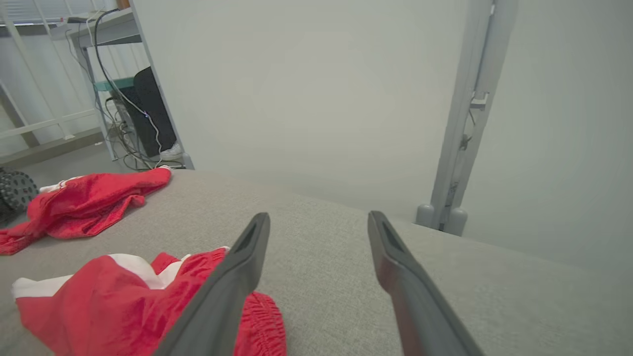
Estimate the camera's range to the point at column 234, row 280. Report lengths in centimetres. 7.4 centimetres
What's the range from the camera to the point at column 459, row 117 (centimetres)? 48.9 centimetres
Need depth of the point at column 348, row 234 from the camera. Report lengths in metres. 0.331 metres
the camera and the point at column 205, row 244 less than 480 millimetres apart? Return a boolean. true
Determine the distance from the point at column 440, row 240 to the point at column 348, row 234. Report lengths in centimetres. 12.1 centimetres
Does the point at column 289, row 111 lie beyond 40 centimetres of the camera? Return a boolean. true
